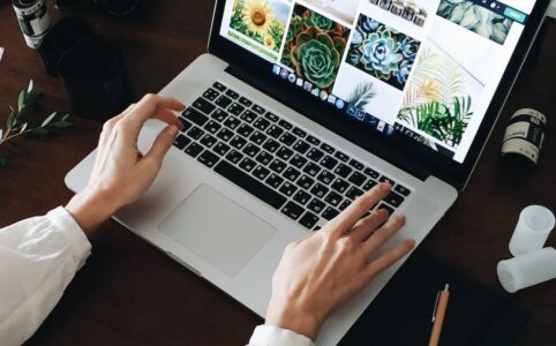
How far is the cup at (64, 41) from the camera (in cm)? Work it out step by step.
Endpoints: (88, 22), (45, 71)
Physical size ≈ 10.6 cm
Size in the image = √((88 − 45)² + (71 − 22)²) = 65 px
Focal length ≈ 710 px
Distance = focal length × physical size / size in the image = 710 × 10.6 / 65 = 115.8 cm
